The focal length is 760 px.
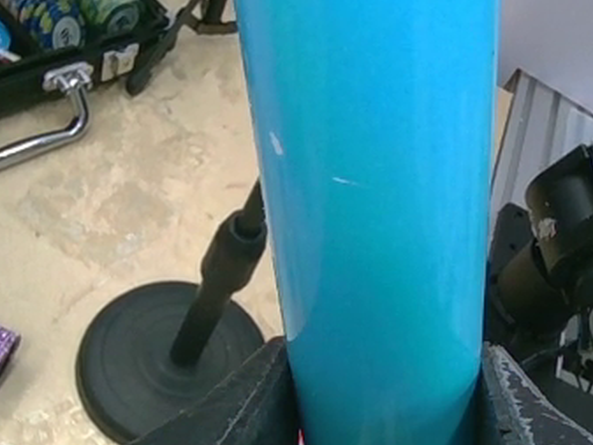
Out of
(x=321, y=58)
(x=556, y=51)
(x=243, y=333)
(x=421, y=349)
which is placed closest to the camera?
(x=321, y=58)

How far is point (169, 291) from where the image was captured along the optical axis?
1.582 ft

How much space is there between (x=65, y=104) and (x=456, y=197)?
49.1 centimetres

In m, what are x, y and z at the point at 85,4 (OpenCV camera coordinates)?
(-0.145, -0.153, 0.566)

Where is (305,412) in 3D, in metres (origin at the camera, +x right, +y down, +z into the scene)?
(0.002, 0.032, 0.127)

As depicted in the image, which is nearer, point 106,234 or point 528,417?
point 528,417

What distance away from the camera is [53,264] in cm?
48.0

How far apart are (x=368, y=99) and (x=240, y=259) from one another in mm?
268

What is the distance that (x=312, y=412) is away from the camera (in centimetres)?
12.4

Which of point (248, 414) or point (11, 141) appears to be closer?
point (248, 414)

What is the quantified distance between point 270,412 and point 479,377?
3.5cm

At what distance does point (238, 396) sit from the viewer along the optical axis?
4.46 inches

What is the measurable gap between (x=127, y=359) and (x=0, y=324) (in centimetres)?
7.1

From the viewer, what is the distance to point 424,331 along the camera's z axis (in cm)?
10.8

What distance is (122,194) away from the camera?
20.69 inches

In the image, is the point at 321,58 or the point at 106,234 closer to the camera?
the point at 321,58

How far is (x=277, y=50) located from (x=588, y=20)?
698 mm

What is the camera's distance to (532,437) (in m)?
0.09

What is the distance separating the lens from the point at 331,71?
0.09 m

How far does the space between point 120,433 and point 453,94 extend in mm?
374

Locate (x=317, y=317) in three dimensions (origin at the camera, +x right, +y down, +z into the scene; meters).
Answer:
(0.003, 0.014, 0.111)

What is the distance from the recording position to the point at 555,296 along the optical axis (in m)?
0.51

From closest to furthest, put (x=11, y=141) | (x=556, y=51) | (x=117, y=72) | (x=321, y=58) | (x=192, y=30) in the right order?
(x=321, y=58), (x=11, y=141), (x=117, y=72), (x=192, y=30), (x=556, y=51)
